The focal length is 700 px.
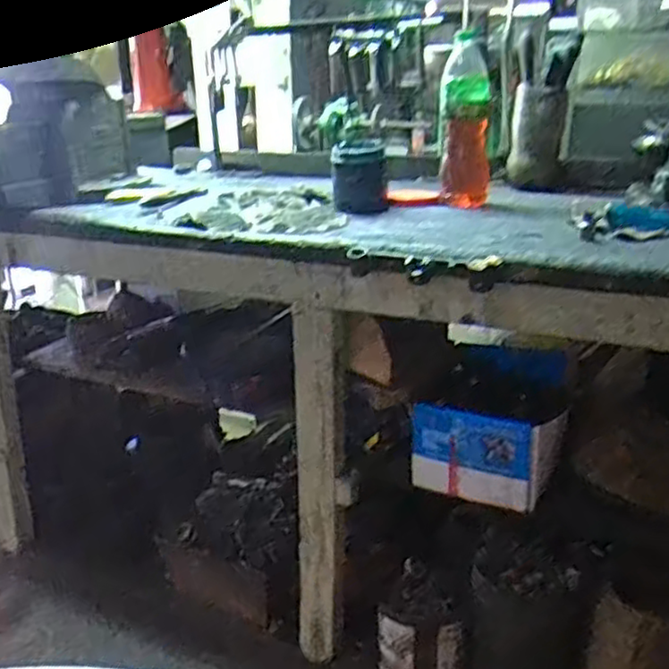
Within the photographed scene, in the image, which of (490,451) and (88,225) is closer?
(490,451)

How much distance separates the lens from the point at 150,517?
5.195 feet

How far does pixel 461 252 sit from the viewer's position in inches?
35.76

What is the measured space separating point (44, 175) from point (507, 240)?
0.811 m

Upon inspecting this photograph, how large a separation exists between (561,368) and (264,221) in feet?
1.754

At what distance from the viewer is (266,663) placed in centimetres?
124.6

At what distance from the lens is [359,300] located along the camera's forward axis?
39.36 inches

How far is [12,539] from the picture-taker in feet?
5.060

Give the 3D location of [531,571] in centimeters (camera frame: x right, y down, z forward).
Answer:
(30.5, 36.7, 108.7)

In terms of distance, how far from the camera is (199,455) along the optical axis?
1658 millimetres

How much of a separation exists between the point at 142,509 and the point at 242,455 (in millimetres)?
251

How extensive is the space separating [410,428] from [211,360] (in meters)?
0.432

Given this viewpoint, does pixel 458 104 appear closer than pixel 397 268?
No

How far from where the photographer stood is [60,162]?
1.250m

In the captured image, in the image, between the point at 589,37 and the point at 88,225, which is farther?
the point at 589,37

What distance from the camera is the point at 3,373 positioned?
56.58 inches

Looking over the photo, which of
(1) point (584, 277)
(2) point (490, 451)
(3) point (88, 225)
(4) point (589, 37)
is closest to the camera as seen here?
(1) point (584, 277)

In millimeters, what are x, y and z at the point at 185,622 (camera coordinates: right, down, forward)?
(-280, 540, 1321)

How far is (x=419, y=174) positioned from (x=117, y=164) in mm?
602

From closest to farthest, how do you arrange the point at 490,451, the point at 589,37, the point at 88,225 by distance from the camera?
the point at 490,451, the point at 88,225, the point at 589,37

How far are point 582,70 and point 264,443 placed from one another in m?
1.026

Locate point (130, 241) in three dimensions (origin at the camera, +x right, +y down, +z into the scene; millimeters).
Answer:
(-337, -154, 1161)

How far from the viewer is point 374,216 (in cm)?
113.0
